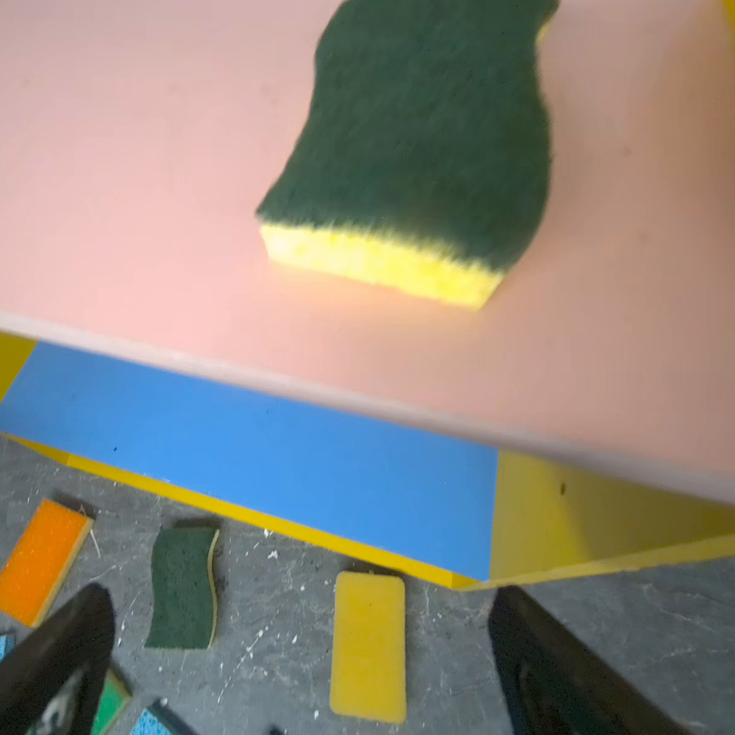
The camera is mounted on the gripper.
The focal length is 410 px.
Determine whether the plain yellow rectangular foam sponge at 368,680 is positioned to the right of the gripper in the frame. Yes.
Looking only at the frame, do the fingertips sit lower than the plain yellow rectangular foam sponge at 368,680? No.
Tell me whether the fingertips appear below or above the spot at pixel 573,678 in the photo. Above.
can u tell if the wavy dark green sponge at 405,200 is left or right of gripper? Right.
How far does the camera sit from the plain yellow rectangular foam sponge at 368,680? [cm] 38.4 centimeters.
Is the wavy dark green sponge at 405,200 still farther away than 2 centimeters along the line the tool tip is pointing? Yes.
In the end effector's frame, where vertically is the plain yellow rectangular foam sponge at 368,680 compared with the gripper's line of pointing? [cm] Down by 32.7 centimeters.
